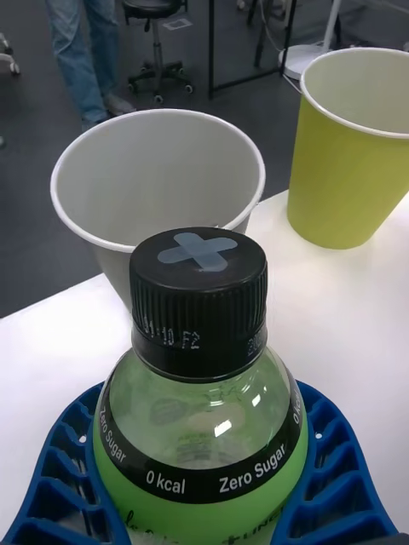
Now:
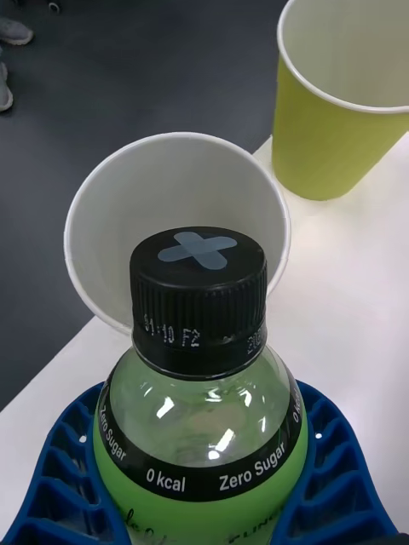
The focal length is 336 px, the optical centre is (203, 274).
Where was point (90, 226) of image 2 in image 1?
[91, 166]
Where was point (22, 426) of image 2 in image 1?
out of view
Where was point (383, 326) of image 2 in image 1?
[363, 381]
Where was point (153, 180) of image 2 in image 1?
[163, 158]
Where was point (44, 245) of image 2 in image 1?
[73, 267]
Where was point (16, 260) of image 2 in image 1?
[44, 272]
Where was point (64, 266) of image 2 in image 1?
hidden
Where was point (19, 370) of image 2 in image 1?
out of view
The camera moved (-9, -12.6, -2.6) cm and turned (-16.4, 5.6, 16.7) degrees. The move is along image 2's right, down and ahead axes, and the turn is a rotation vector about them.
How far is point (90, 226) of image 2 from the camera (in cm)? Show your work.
Same point in image 1: (91, 166)
Lens distortion: small
Without the rotation = (91, 166) rotated by (16.4, -5.6, -16.7) degrees = (-12, 91)
Parallax in y = 91 − 226 = -135 px
Pixels from centre = 91 − 274 = -183 px
Depth = (focal length × move down − pixels from centre × move ahead) / parallax = (336 × (-12.6) − (-183) × (-2.6)) / (-135) = (-4233.6 − 475.8) / (-135) = -4709.4 / (-135) = 34.9 cm
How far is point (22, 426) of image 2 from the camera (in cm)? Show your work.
Same point in image 1: out of view, so can't triangulate
Estimated depth ≈ 47.3 cm
